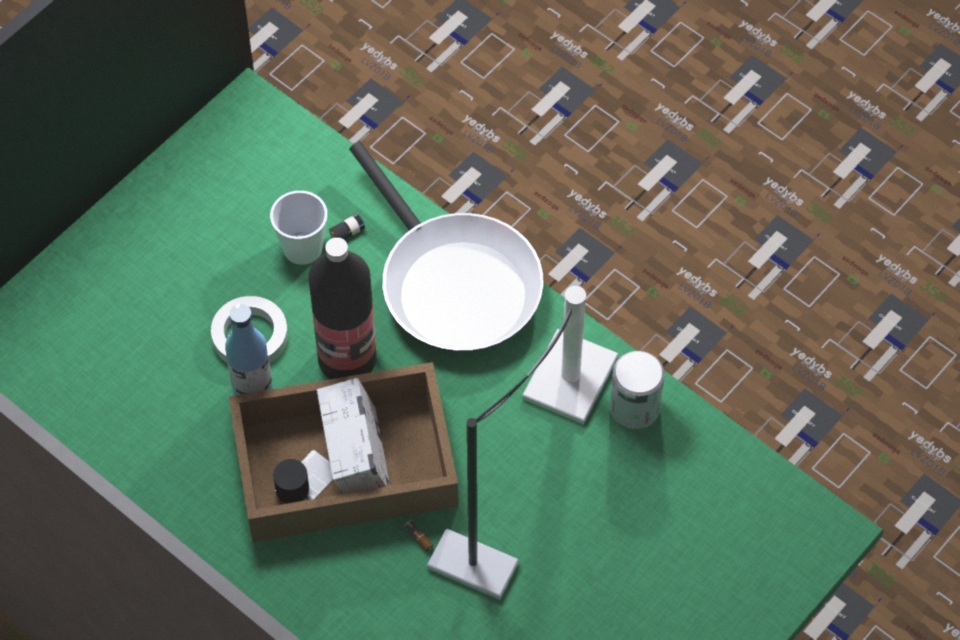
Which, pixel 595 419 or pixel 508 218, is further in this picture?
pixel 508 218

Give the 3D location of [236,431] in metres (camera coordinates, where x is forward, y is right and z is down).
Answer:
(3.599, -0.349, 0.160)

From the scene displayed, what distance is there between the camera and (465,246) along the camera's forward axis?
12.600 ft

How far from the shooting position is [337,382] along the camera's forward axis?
363.9 centimetres

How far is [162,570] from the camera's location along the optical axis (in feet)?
10.925

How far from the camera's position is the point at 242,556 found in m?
3.582

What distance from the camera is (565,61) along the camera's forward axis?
4.864 m

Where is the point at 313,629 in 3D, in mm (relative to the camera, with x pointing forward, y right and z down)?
(3524, -234, 435)

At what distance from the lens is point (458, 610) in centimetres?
353.9

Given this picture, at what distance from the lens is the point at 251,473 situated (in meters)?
3.645

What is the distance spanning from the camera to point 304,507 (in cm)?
353.7

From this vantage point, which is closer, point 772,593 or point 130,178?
point 772,593

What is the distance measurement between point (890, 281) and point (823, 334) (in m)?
0.173

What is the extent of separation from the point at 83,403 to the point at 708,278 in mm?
1369

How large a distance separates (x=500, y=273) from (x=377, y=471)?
1.418 feet

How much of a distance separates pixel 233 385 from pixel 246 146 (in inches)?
18.18

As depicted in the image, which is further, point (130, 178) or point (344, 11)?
point (344, 11)
